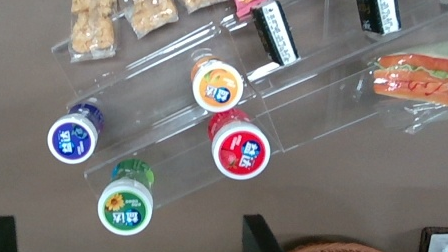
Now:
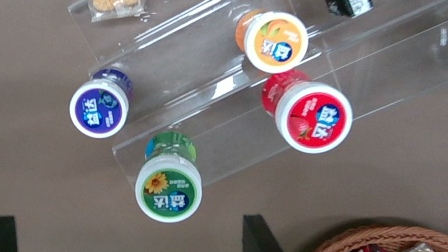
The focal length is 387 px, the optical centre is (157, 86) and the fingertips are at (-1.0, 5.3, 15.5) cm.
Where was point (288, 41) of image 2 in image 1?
[227, 86]
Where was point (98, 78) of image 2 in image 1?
[73, 112]
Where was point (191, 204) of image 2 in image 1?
[143, 220]
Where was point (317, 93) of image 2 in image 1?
[241, 131]
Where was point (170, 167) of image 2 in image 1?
[126, 189]
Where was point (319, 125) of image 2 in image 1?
[244, 157]
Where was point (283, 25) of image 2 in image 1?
[222, 73]
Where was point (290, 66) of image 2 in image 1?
[229, 106]
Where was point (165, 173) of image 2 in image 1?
[122, 194]
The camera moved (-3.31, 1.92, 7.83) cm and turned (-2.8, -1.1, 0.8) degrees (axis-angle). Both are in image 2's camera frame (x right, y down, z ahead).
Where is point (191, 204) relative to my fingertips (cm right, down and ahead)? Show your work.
Same point in image 1: (143, 220)
Lens distortion: small
Without the rotation = (143, 220) rotated by (2.8, 1.1, -0.8) degrees = (152, 199)
Shift in x = 152 − 191 = -39 px
Pixels from centre = 152 − 157 = -5 px
Depth = (focal length × move right − pixels from centre × move ahead) ÷ shift = (387 × (-3.31) − (-5) × 7.83) ÷ (-39) = (-1280.97 − (-39.15)) ÷ (-39) = -1241.82 ÷ (-39) = 31.8 cm
Right of the camera = (x − centre x) × depth ÷ focal length = (191 − 157) × 31.8 ÷ 387 = 2.8 cm
Down from the camera = (y − centre y) × depth ÷ focal length = (204 − 86) × 31.8 ÷ 387 = 9.7 cm
Offset = (right, down, depth) − fingertips = (2.8, 9.7, 31.8) − (-1.0, 5.3, 15.5) = (3.8, 4.4, 16.3) cm
Is that point where the fingertips would close? no
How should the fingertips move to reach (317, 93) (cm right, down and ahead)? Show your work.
Same point in image 1: (241, 131)
Lens distortion: small
Without the rotation = (241, 131) rotated by (2.8, 1.1, -0.8) degrees = (249, 111)
Shift in x = 249 − 317 = -68 px
Pixels from centre = 249 − 157 = 92 px
Depth = (focal length × move right − pixels from centre × move ahead) ÷ shift = (387 × (-3.31) − 92 × 7.83) ÷ (-68) = (-1280.97 − 720.36) ÷ (-68) = -2001.33 ÷ (-68) = 29.4 cm
Right of the camera = (x − centre x) × depth ÷ focal length = (317 − 157) × 29.4 ÷ 387 = 12.2 cm
Down from the camera = (y − centre y) × depth ÷ focal length = (93 − 86) × 29.4 ÷ 387 = 0.5 cm
Offset = (right, down, depth) − fingertips = (12.2, 0.5, 29.4) − (-1.0, 5.3, 15.5) = (13.2, -4.8, 13.9) cm
Is that point where the fingertips would close? no
